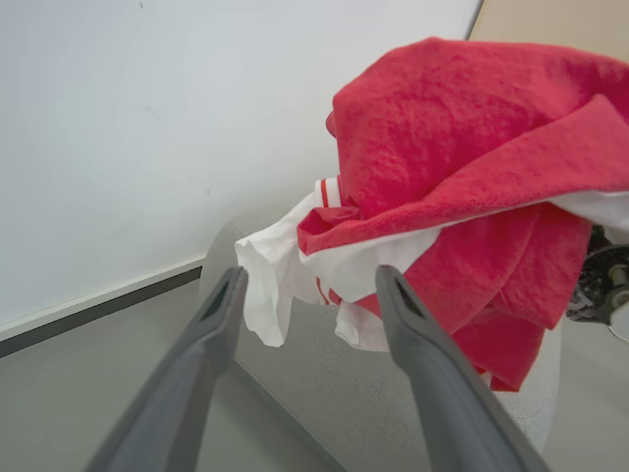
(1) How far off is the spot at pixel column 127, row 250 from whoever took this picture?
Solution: Roughly 22.7 in.
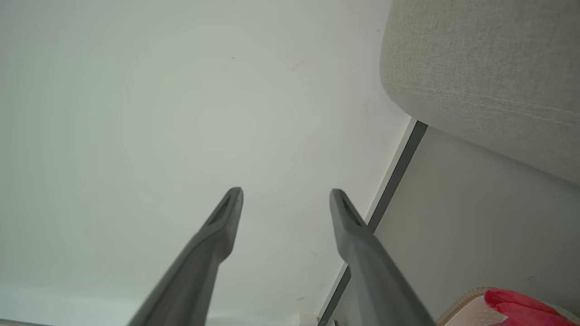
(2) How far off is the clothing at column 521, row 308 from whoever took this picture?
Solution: Roughly 9.8 in.
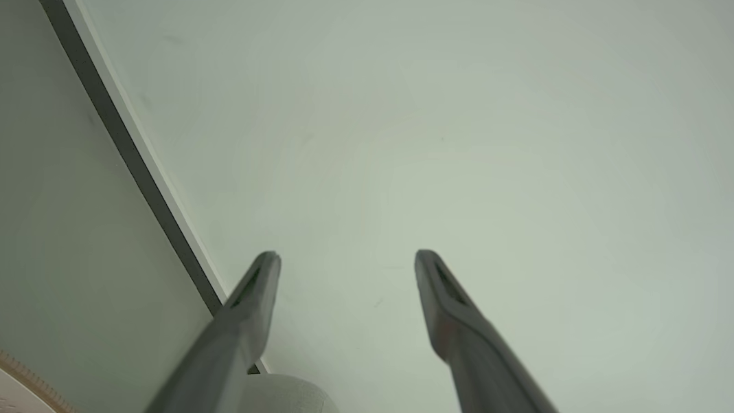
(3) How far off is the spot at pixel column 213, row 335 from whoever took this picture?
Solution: Roughly 2.8 in.
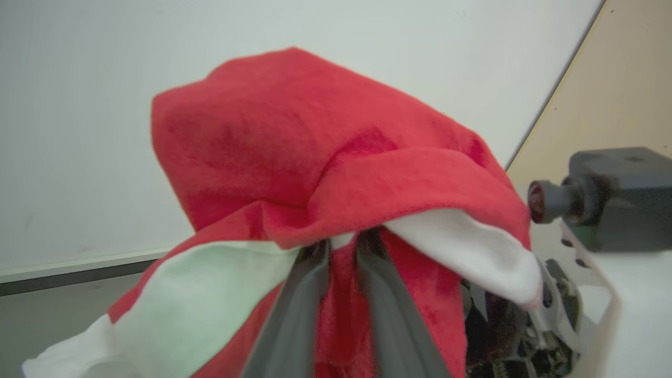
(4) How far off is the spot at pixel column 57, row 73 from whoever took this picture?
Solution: Roughly 16.0 in.
